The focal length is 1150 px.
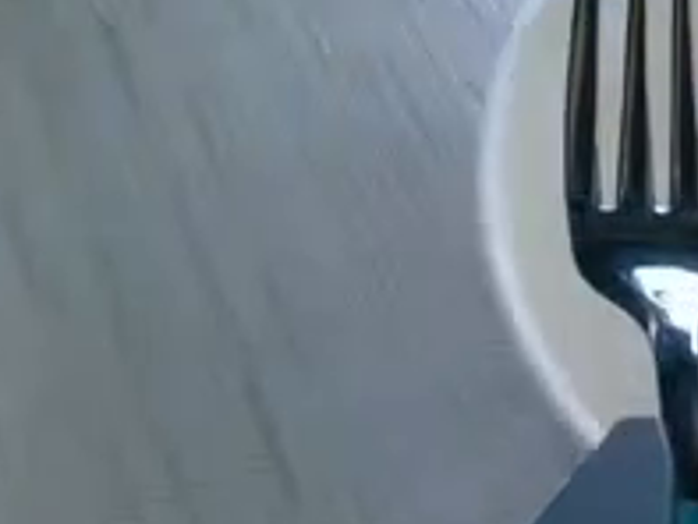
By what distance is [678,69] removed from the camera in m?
0.13

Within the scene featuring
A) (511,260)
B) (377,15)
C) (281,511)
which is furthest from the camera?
(377,15)

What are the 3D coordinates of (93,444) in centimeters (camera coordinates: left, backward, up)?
(5.3, -26.7, -4.0)

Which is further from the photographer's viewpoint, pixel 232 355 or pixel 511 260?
pixel 232 355

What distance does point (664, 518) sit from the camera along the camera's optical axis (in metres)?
0.08

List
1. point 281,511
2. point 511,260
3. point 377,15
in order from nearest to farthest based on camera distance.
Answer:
point 511,260, point 281,511, point 377,15

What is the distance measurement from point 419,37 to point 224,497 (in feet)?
0.41

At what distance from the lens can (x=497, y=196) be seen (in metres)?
0.19

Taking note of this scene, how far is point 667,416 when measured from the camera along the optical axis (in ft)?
0.34

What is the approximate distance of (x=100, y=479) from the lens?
0.861 ft

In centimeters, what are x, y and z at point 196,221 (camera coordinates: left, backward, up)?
(3.4, -28.7, 1.0)

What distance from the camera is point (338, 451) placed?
0.835 feet

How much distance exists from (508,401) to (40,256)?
0.12 metres

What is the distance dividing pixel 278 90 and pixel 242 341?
68 mm

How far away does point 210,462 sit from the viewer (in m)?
0.26

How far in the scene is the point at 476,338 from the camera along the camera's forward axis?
26.0cm

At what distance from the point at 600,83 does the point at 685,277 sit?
3.2 centimetres

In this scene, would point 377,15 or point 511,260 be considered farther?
point 377,15

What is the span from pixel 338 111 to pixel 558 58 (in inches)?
3.91

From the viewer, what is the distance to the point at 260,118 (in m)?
0.30

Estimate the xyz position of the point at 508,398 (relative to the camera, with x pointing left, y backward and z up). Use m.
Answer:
(-0.036, -0.252, -0.030)

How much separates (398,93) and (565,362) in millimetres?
129
